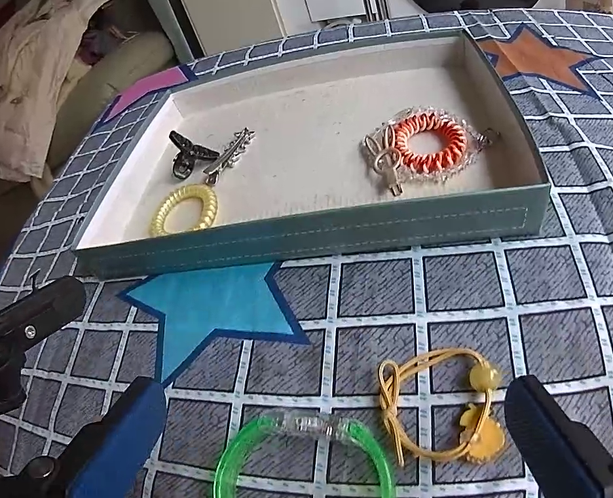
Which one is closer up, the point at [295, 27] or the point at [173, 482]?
The point at [173, 482].
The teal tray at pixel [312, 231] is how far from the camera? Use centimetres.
20.5 cm.
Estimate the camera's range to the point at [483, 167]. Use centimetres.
23.0 cm.
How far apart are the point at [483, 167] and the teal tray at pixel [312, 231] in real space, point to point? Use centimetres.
11.7 cm.
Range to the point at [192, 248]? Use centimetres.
22.4 cm.
